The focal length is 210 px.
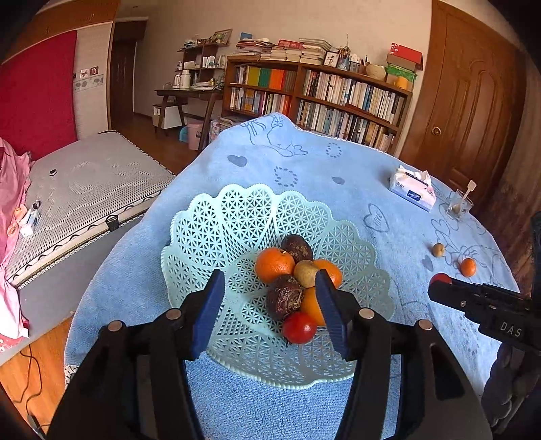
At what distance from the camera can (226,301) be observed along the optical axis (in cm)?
17.8

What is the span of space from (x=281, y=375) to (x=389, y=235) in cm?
30.1

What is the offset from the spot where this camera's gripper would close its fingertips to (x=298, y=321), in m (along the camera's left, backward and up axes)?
(-0.024, -0.025, -0.046)

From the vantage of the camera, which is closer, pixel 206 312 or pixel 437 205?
pixel 206 312

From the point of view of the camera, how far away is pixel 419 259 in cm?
28.2

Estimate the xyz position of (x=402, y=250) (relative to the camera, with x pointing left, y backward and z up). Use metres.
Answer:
(-0.225, -0.295, -0.047)

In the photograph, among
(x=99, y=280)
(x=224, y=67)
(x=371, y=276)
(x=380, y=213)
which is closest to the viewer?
(x=99, y=280)

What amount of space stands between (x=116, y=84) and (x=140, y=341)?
5.761m

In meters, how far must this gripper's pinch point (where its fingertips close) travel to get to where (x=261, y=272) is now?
0.062

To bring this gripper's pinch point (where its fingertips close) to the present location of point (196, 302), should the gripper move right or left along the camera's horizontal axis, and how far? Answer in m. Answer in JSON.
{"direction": "left", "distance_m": 0.032}

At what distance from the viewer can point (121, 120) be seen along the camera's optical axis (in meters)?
3.239

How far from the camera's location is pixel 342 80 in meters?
1.150

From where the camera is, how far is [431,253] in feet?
0.983

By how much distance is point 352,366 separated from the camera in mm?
112

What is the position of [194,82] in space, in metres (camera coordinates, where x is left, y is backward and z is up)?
(0.891, -1.990, 1.679)

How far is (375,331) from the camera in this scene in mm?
62

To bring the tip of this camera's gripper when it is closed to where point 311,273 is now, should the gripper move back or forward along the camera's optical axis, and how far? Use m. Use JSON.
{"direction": "forward", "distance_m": 0.050}

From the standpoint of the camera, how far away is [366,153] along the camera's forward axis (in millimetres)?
557

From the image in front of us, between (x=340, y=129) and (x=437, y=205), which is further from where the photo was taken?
(x=340, y=129)

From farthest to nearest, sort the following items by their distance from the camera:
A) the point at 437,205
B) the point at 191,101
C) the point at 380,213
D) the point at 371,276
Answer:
the point at 191,101 > the point at 437,205 > the point at 380,213 > the point at 371,276

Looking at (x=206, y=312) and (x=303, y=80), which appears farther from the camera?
(x=303, y=80)

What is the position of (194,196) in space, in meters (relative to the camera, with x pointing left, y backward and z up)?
(0.093, -0.249, 0.032)

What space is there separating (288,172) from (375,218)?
0.616ft

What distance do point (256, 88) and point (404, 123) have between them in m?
1.269

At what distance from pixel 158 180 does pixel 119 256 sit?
3.165ft

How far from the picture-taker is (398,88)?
0.891 meters

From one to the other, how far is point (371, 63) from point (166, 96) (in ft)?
8.307
